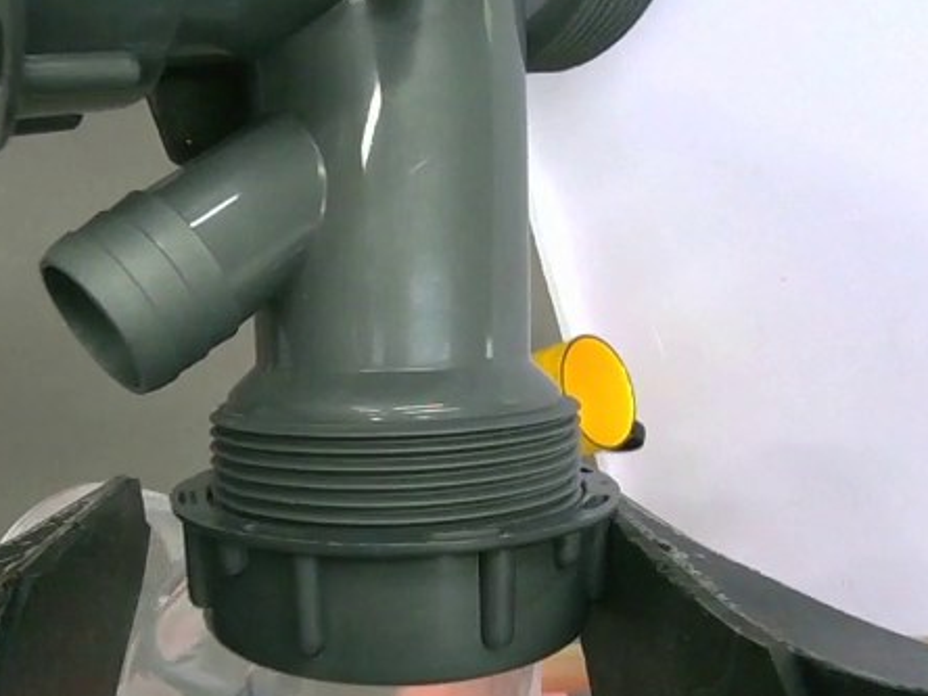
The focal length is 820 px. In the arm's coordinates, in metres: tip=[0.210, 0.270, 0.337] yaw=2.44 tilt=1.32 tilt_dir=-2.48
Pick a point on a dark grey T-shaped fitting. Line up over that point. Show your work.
Dark grey T-shaped fitting: pixel (398, 517)
Spot straight below the gripper: (355, 494)
Offset right in the image ~ -0.025 m (measured in the arm's xy plane; from this camera angle, the point appears right of the landing spot)
Offset up in the image ~ -0.014 m
Image right, in the arm's axes = (cos(yaw), sin(yaw)) = (cos(2.44), sin(2.44)) = (-0.764, 0.645)
Image up, in the arm's axes = (-sin(yaw), cos(yaw)) = (-0.645, -0.764)
Move = offset right * image right + offset up * image up = -0.025 * (-0.764, 0.645) + (-0.014) * (-0.645, -0.764) = (0.028, -0.005) m
Target = tip + move = (0.210, 0.270) + (0.028, -0.005) = (0.238, 0.265) m
Distance to move = sqrt(0.028**2 + (-0.005)**2) = 0.028 m
Already lined up (within 0.02 m)? 0.028 >= 0.02, so no
